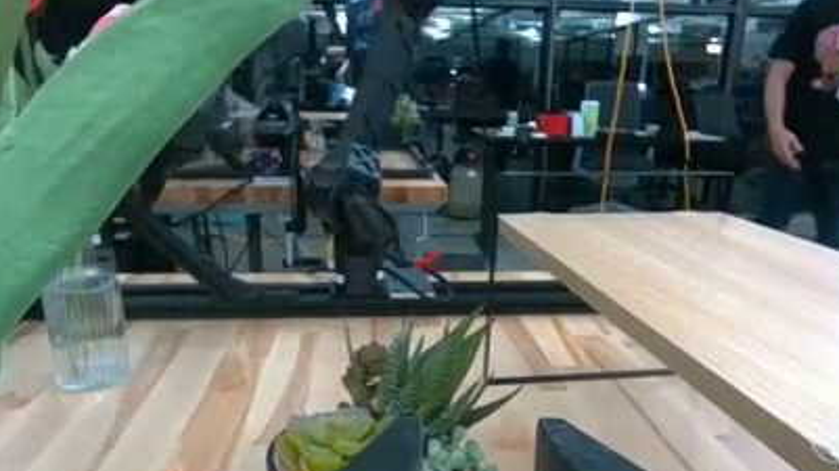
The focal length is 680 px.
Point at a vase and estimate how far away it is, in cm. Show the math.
Location: (82, 294)
Edge pixels: (49, 333), (123, 322)
Size in pixels = sqrt((123 - 49)^2 + (333 - 322)^2) = 75 px
True size: about 6.0 cm
Depth = focal length * true size / size in pixels = 680 * 6.0 / 75 = 54.4 cm
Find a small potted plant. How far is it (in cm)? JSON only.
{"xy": [406, 375], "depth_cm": 36.5}
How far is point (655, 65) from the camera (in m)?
3.794
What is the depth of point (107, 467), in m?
0.457
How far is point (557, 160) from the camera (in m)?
3.500
